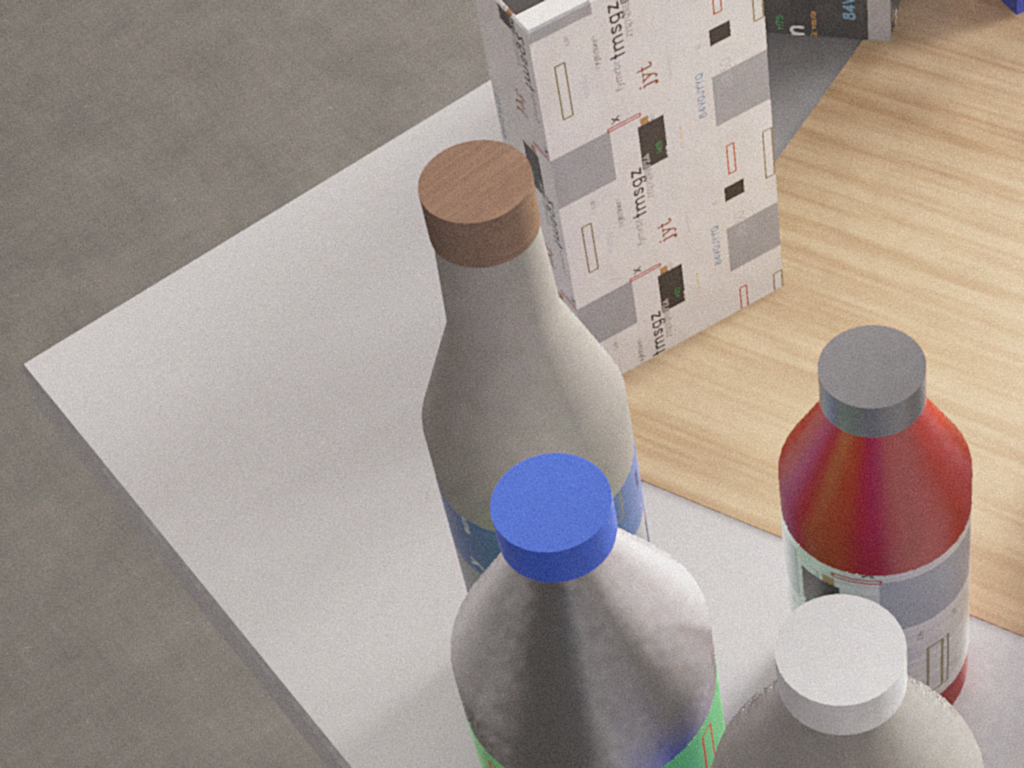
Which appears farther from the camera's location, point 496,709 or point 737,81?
point 737,81

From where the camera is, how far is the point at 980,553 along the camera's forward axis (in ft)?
2.510

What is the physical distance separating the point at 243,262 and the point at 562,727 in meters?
0.372

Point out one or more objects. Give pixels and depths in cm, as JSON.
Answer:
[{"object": "bottle", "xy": [582, 635], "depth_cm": 56.6}]

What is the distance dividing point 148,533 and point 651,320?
7.91 inches

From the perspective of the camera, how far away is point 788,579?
69.8 centimetres

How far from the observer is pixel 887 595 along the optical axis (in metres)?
0.665

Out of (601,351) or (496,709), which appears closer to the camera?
(496,709)

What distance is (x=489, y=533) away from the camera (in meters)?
0.659

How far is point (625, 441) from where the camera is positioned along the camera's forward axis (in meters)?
0.654

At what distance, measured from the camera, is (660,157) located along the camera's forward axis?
2.519 feet

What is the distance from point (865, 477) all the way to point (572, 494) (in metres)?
0.119

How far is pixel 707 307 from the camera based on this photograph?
83.6 centimetres

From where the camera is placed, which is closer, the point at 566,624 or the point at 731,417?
the point at 566,624

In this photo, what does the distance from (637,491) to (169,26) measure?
1.435 metres

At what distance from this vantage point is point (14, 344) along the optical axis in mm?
1804

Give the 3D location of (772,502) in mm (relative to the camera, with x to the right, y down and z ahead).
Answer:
(91, 41, 790)

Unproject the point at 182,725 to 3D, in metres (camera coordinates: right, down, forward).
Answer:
(-0.226, 0.234, 1.554)
